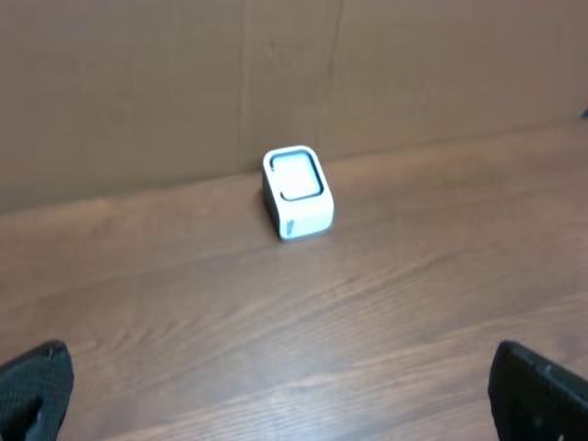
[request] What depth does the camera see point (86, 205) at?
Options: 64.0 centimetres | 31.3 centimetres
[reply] 64.0 centimetres
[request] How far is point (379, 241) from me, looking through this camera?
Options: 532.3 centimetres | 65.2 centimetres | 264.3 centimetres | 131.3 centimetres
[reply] 65.2 centimetres
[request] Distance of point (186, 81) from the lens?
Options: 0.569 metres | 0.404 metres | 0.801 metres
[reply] 0.569 metres
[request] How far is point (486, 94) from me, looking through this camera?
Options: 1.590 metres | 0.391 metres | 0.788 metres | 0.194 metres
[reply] 0.788 metres
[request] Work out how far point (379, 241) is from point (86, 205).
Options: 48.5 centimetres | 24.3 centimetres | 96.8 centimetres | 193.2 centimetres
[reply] 48.5 centimetres
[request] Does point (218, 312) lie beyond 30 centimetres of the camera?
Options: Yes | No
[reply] Yes
